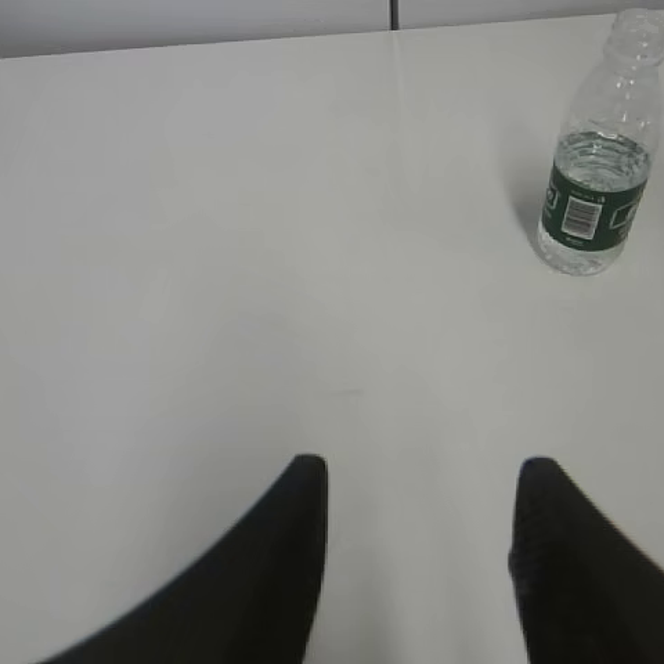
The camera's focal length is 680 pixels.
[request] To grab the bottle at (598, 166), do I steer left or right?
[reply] right
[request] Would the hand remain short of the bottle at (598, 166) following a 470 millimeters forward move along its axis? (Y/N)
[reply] N.
